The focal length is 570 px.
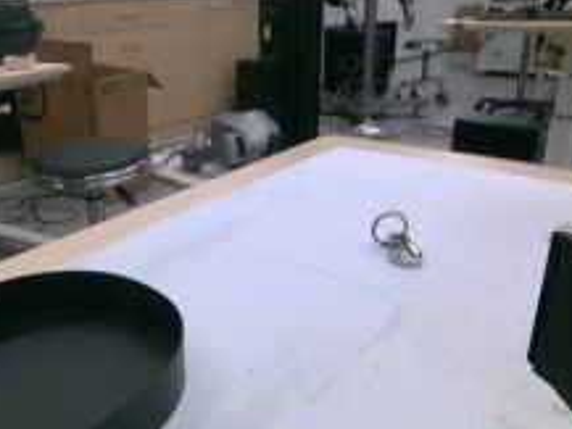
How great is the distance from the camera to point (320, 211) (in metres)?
0.553

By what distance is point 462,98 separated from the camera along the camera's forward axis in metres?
4.420

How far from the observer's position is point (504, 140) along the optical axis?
7.539 ft

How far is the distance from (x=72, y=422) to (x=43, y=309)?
0.358 ft

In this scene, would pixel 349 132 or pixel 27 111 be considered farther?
pixel 349 132

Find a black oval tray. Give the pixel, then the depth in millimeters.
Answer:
[90,367], 314 millimeters

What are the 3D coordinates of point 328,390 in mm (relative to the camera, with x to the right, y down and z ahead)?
(21, 94, 308)

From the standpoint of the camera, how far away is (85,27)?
107.69 inches

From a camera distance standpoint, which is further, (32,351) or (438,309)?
(438,309)

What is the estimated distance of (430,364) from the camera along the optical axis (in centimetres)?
33.5

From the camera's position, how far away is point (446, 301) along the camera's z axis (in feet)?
1.318

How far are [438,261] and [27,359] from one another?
0.306 metres

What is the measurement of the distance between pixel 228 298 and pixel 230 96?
3441mm

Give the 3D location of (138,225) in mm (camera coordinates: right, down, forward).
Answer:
(-148, 11, 558)

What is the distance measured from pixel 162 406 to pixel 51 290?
0.136 m

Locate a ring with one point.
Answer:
[396, 238]

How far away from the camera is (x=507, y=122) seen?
2364 millimetres

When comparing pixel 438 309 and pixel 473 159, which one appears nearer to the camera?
pixel 438 309

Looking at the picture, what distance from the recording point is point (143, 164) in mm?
1415
